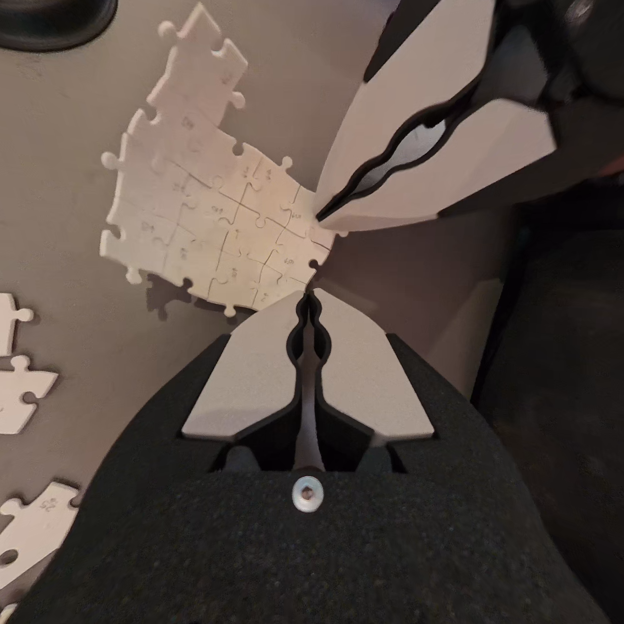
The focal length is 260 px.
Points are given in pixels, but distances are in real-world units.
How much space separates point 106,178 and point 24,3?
77 millimetres

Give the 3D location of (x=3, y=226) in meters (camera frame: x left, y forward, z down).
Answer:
(0.138, 0.117, -0.038)

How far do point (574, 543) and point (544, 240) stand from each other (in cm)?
19.6

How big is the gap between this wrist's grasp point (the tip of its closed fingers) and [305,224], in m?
0.04

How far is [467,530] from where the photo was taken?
0.145 ft

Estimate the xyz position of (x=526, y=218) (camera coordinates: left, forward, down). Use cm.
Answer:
(-19.4, 23.7, -8.5)

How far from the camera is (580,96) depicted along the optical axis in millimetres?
87

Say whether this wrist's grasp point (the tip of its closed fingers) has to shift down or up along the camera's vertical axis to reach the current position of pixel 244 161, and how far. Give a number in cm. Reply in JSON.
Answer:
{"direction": "up", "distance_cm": 6.7}

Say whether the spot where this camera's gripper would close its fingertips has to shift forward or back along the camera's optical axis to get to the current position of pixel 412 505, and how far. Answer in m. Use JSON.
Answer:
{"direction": "back", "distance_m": 0.096}

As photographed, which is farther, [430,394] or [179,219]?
[179,219]

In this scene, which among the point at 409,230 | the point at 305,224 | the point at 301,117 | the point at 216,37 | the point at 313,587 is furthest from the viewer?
the point at 409,230

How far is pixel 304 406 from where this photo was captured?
155 mm

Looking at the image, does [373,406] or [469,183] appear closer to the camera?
[373,406]

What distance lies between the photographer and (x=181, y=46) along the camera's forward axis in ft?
0.28

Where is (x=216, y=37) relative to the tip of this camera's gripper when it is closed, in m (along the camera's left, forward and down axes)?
(0.032, -0.052, -0.086)

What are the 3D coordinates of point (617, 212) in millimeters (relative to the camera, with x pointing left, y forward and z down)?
(-198, 170, -64)

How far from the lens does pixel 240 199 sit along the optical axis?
137 millimetres

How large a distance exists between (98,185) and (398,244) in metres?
0.18

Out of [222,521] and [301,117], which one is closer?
[222,521]

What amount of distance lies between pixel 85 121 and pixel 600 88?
0.21 meters

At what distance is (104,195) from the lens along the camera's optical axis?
0.13 m

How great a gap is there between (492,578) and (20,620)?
0.232 ft

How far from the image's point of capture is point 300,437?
6.02 inches

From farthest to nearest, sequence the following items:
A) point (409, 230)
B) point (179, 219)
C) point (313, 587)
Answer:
point (409, 230), point (179, 219), point (313, 587)

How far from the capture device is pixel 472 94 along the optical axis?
4.22 inches

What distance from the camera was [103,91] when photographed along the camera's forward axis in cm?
13.5

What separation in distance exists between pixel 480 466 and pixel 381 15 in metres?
0.31
